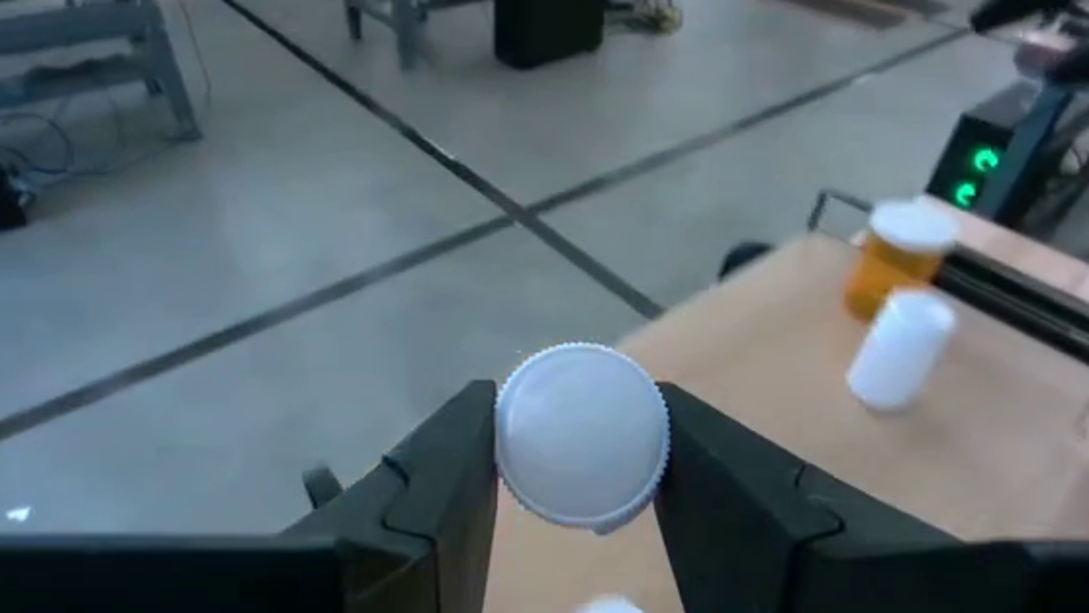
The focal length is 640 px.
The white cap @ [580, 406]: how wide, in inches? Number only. 1.0
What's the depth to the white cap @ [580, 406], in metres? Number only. 0.091
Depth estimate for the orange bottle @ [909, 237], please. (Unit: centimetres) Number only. 36.8
